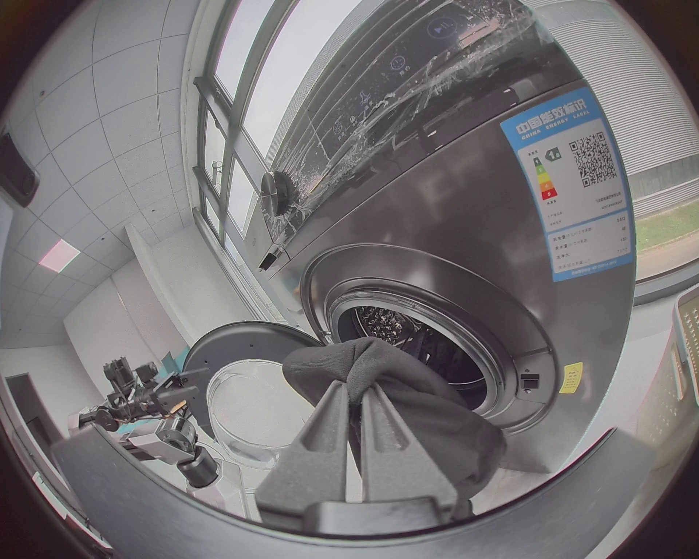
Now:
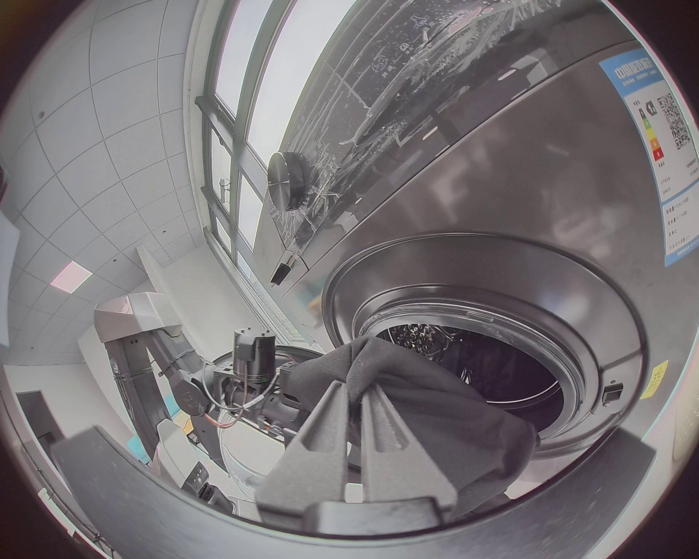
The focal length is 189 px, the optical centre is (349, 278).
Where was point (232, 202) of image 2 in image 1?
[224, 185]
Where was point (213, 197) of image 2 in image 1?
[205, 177]
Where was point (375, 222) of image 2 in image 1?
[335, 232]
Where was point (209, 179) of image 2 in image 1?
[202, 160]
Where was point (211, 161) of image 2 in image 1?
[205, 141]
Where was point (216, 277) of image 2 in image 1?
[203, 258]
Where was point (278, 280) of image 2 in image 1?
[265, 266]
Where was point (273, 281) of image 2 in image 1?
[261, 266]
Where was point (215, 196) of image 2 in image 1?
[206, 176]
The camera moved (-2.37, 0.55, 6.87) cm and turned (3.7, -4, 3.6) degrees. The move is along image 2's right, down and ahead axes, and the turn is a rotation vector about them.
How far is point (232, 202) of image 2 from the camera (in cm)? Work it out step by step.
Same point in image 1: (224, 185)
Lens distortion: too large to triangulate
Depth ≈ 185.1 cm
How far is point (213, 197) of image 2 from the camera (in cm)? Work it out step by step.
Same point in image 1: (205, 177)
Lens distortion: too large to triangulate
Depth ≈ 219.6 cm
